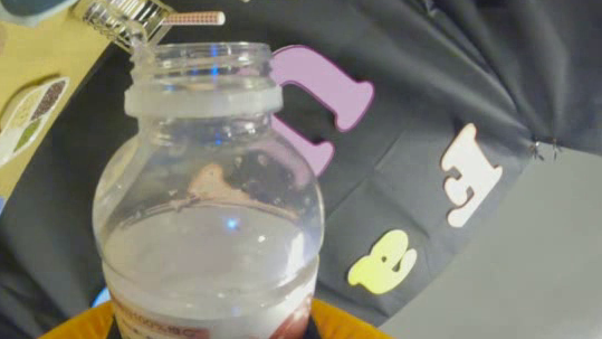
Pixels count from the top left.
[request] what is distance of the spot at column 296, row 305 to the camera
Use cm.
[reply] From the viewpoint of this photo, the spot at column 296, row 305 is 9.7cm away.
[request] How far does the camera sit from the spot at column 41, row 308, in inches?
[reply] Relative to the camera, the spot at column 41, row 308 sits at a depth of 29.1in.
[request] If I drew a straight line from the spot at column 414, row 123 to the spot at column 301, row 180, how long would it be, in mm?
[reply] The 3D distance between the spot at column 414, row 123 and the spot at column 301, row 180 comes to 992mm.
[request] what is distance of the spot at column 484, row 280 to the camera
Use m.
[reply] The distance between the lens and the spot at column 484, row 280 is 1.323m.
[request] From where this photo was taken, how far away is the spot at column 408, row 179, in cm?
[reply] Seen from the camera, the spot at column 408, row 179 lies at a depth of 107.6cm.
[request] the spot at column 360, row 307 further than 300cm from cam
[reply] no
